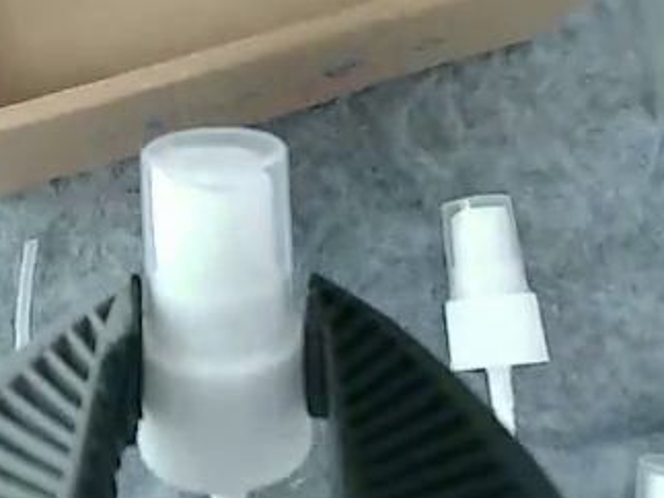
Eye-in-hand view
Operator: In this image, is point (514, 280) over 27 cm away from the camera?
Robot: no
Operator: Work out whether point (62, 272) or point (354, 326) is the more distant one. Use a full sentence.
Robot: Of point (62, 272) and point (354, 326), the more distant from the viewpoint is point (62, 272).
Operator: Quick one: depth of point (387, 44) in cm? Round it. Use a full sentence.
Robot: From where the picture was taken, point (387, 44) is about 20 cm away.
